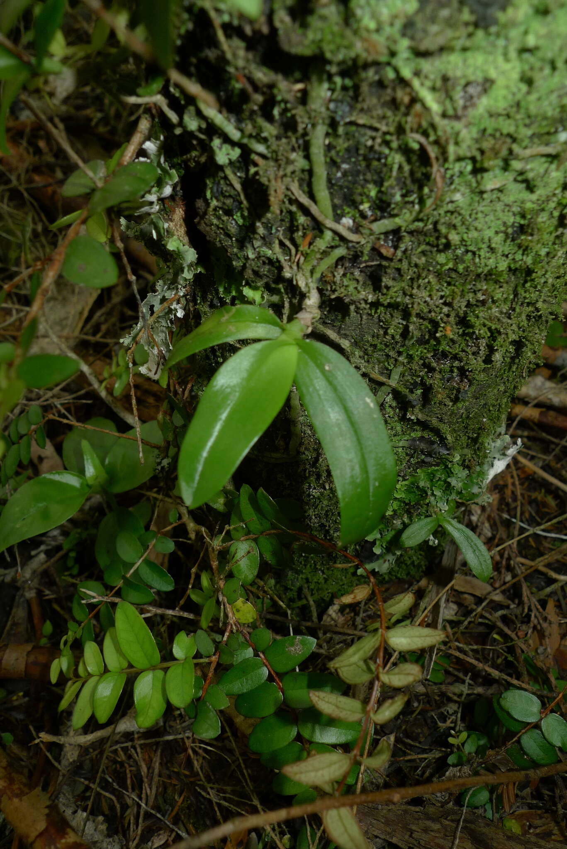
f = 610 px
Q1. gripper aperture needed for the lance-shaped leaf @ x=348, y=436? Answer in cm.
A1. Approximately 1.7 centimeters

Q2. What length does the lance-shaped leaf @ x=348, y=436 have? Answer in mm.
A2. Approximately 51 millimeters

